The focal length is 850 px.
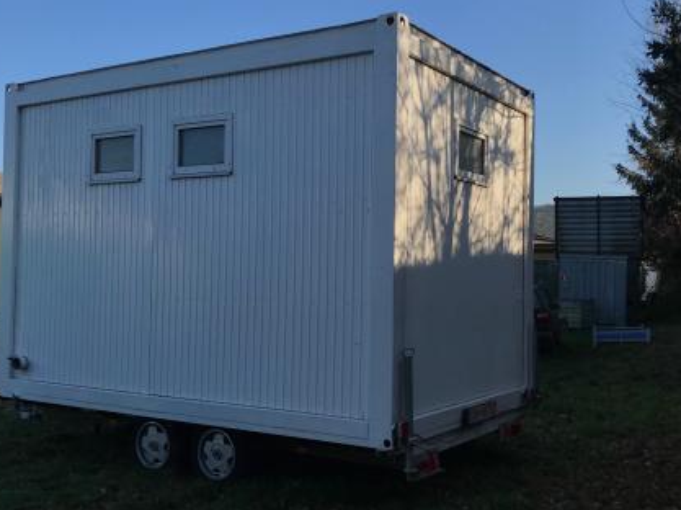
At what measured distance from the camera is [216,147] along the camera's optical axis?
6.46m

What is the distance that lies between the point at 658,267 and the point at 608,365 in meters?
14.0

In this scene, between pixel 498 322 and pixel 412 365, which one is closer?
pixel 412 365

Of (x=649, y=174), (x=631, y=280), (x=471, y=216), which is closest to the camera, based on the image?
(x=471, y=216)

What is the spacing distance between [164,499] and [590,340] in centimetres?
1300

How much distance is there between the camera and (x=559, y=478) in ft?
22.8

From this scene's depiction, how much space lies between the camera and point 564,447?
315 inches

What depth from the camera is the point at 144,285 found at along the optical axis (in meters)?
6.83

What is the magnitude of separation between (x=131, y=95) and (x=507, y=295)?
350cm

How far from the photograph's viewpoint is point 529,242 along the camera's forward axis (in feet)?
24.8

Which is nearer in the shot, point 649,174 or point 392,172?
point 392,172

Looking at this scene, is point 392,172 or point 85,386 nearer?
point 392,172

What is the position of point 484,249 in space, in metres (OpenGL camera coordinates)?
(1.16, 0.05, -6.78)

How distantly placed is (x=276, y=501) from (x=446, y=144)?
9.39 feet

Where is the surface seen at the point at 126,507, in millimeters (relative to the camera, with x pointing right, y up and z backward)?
(-1548, -1831, -6252)

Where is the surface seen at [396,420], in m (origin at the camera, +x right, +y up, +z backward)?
(0.36, -1.07, -5.46)

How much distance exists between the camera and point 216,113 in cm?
640

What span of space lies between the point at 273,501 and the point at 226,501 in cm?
35

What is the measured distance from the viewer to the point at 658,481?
6797 mm

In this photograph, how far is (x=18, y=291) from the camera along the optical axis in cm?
774

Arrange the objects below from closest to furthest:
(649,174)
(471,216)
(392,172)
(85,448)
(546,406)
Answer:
(392,172), (471,216), (85,448), (546,406), (649,174)

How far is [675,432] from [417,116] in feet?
16.3

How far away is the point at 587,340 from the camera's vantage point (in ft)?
57.7
